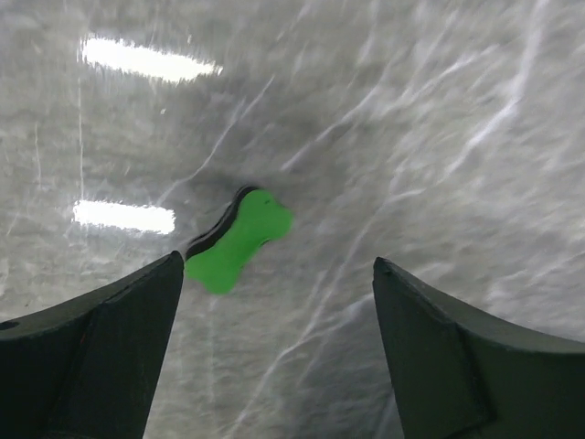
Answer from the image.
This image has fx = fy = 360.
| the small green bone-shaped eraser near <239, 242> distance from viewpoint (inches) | 9 |
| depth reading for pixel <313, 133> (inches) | 9 |
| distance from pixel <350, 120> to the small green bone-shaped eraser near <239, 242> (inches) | 4 |
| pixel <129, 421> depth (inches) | 4 |
